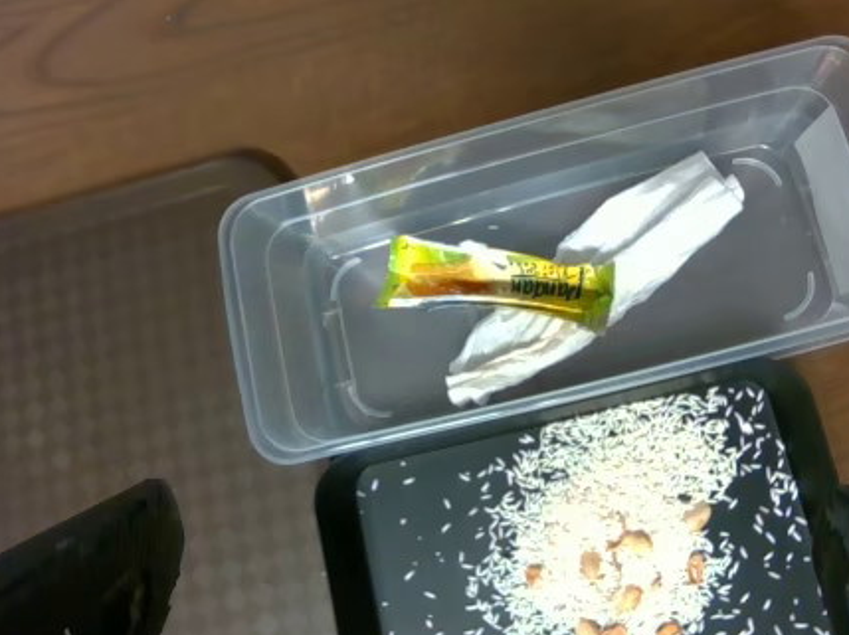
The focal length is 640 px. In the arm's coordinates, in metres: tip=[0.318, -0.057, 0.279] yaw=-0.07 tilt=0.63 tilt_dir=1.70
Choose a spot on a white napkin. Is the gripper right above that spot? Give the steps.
White napkin: pixel (656, 224)
Spot straight below the gripper: (559, 457)
Offset right in the picture ~ 0.056 m
Offset up in the picture ~ 0.130 m
Picture right, in the arm's axes = (cos(yaw), sin(yaw)) = (cos(-0.07), sin(-0.07)) = (0.998, -0.070)
Picture up, in the arm's axes = (-sin(yaw), cos(yaw)) = (0.070, 0.998)
Move = offset right * picture right + offset up * picture up = 0.056 * (0.998, -0.070) + 0.130 * (0.070, 0.998) = (0.065, 0.126) m
New position = tip + move = (0.318, -0.057) + (0.065, 0.126) = (0.383, 0.069) m
Length of the move = sqrt(0.065**2 + 0.126**2) = 0.142 m
Lined up (within 0.02 m)? 0.142 >= 0.02, so no
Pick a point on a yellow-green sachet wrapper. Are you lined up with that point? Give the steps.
Yellow-green sachet wrapper: pixel (440, 275)
Spot straight below the gripper: (559, 457)
Offset right in the picture ~ -0.066 m
Offset up in the picture ~ 0.103 m
Picture right, in the arm's axes = (cos(yaw), sin(yaw)) = (cos(-0.07), sin(-0.07)) = (0.998, -0.070)
Picture up, in the arm's axes = (-sin(yaw), cos(yaw)) = (0.070, 0.998)
Move = offset right * picture right + offset up * picture up = -0.066 * (0.998, -0.070) + 0.103 * (0.070, 0.998) = (-0.059, 0.107) m
New position = tip + move = (0.318, -0.057) + (-0.059, 0.107) = (0.259, 0.050) m
Length of the move = sqrt((-0.059)**2 + 0.107**2) = 0.122 m
Lined up (within 0.02 m)? 0.122 >= 0.02, so no
